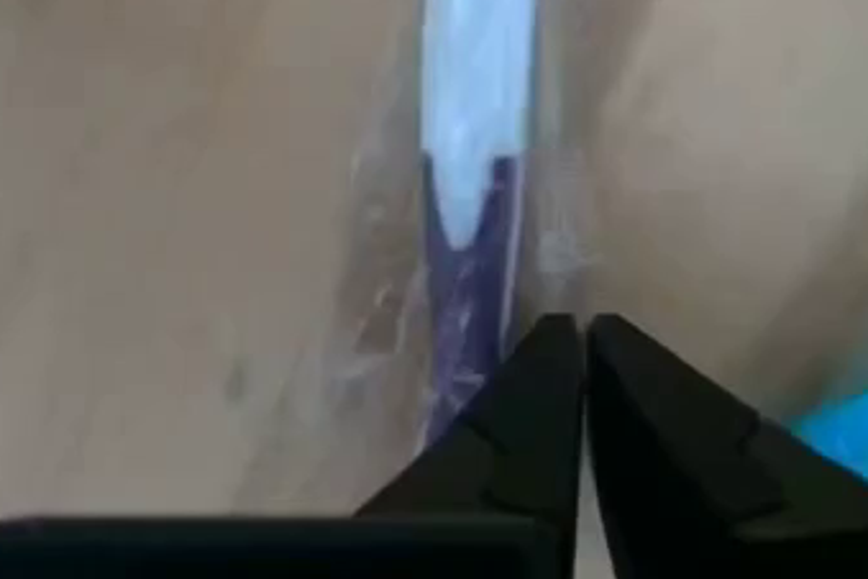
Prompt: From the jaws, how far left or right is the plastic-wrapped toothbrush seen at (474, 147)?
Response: 0.5 in left.

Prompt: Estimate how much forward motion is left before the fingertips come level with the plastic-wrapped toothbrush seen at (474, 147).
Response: Looks like 0.3 in.

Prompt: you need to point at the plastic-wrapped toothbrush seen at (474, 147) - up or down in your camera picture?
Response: Go up.

